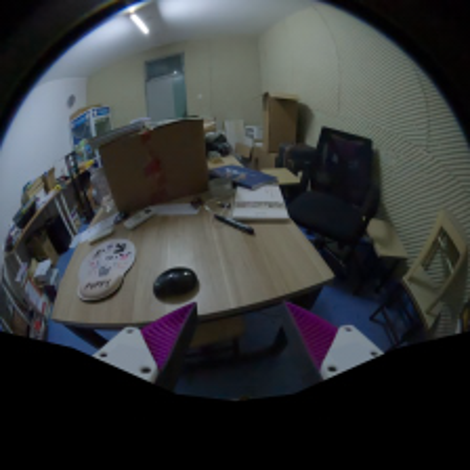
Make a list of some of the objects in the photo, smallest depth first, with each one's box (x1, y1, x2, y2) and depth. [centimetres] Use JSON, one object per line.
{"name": "black computer mouse", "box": [153, 266, 199, 298], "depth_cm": 37.1}
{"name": "white mouse pad", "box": [78, 239, 136, 300], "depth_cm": 41.0}
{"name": "white remote control", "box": [124, 208, 153, 229], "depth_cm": 62.1}
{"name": "white notebook", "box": [233, 185, 290, 220], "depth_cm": 62.9}
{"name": "brown cardboard box", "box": [101, 120, 208, 214], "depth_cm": 63.1}
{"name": "blue book", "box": [210, 166, 277, 189], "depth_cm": 80.3}
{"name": "black office chair", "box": [287, 128, 380, 271], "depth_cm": 120.8}
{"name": "brown cardboard box", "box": [262, 92, 298, 153], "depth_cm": 182.0}
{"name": "brown cardboard box", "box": [252, 147, 277, 170], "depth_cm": 244.2}
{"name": "brown cardboard box", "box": [235, 143, 252, 159], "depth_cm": 307.7}

